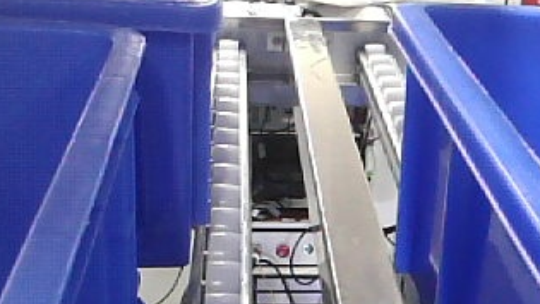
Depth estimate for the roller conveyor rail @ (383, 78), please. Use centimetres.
92.4 centimetres
